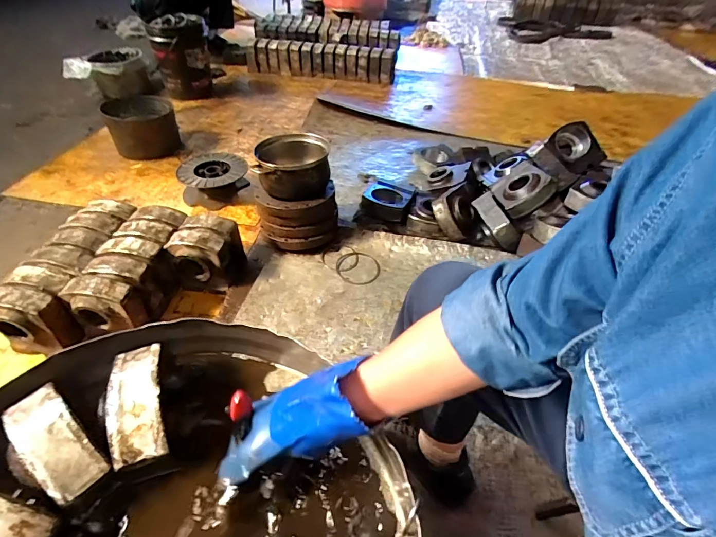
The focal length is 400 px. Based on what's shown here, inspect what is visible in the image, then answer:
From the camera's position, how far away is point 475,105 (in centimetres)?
215.4

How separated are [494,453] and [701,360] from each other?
2.459 feet

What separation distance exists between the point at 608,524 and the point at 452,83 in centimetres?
261.6

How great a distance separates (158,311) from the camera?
3.543 ft

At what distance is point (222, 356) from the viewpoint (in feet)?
2.098

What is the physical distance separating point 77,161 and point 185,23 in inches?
41.09

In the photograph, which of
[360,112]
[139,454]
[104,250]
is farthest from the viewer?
[360,112]

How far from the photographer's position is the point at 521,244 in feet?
4.174

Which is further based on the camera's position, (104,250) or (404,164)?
(404,164)

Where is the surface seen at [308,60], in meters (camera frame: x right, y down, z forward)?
(-0.299, -1.251, 2.383)

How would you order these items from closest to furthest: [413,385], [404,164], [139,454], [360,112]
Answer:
[413,385]
[139,454]
[404,164]
[360,112]

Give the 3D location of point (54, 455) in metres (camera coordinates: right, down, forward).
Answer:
(-0.351, 0.217, 0.458)

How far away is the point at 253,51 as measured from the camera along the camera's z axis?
2460 mm

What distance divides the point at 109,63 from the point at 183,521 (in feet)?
8.429

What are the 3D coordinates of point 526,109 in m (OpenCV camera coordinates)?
(0.909, -0.856, 2.131)

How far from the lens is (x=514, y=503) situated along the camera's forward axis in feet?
2.615

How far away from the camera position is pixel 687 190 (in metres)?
0.220

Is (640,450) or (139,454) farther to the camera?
(139,454)

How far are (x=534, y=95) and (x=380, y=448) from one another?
224.1 cm

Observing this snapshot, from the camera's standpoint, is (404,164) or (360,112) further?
(360,112)

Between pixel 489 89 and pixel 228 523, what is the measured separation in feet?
7.858

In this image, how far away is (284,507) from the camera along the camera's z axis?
497mm

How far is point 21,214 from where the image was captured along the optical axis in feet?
4.863
